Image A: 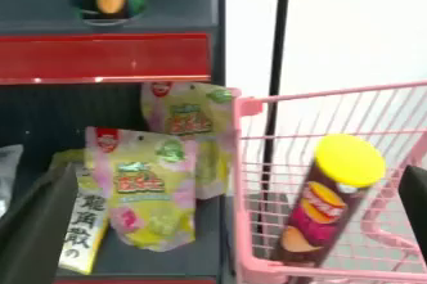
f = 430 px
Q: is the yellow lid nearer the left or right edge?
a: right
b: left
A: a
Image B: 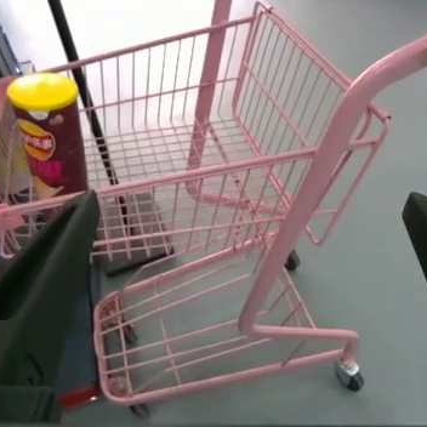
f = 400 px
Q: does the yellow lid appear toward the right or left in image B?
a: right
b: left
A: b
